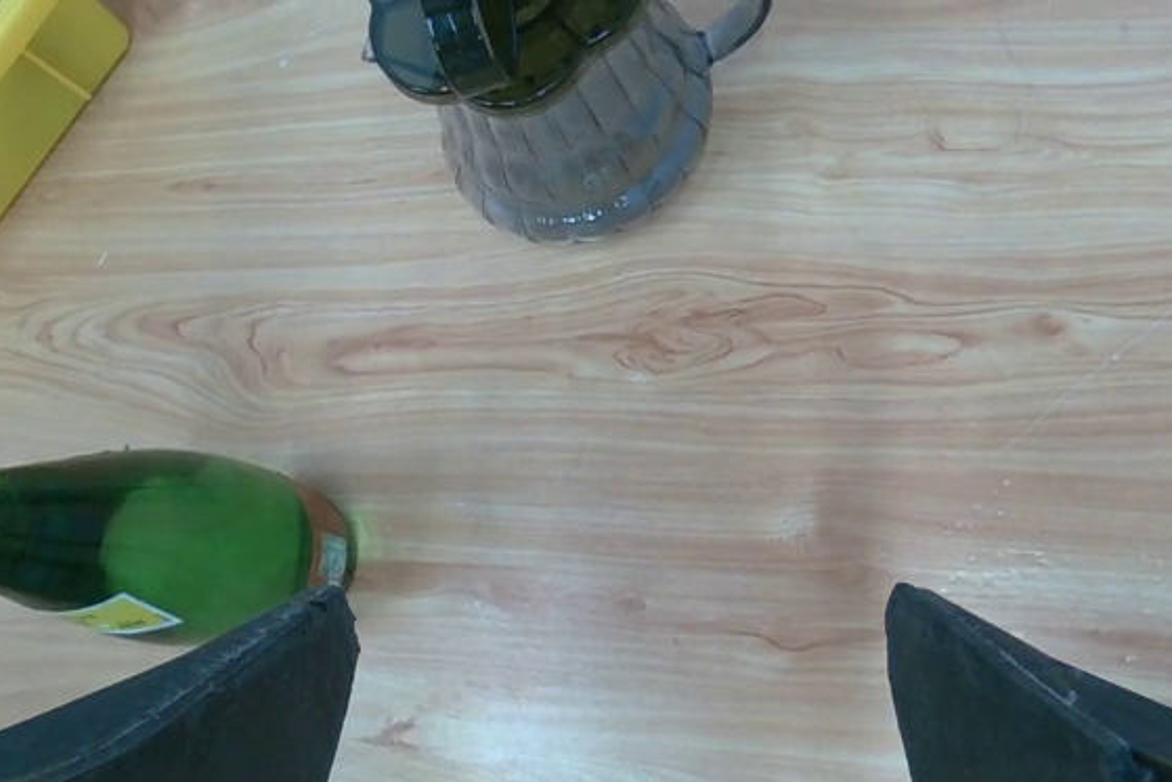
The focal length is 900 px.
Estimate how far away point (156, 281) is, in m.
0.41
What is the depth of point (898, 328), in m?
0.34
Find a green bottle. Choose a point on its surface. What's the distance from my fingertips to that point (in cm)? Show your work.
Where the fingertips would meet: pixel (583, 607), depth ≈ 14.9 cm
Green bottle: pixel (156, 544), depth ≈ 26.7 cm
Ahead = object depth - fingertip depth = 26.7 - 14.9 = 11.8 cm
Right of the fingertips ≈ -13.2 cm
Down from the fingertips ≈ -0.4 cm
Straight-line distance = √(ahead² + right² + down²) = √(11.8² + (-13.2)² + (-0.4)²) = 17.7 cm
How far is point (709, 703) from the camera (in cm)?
33.4
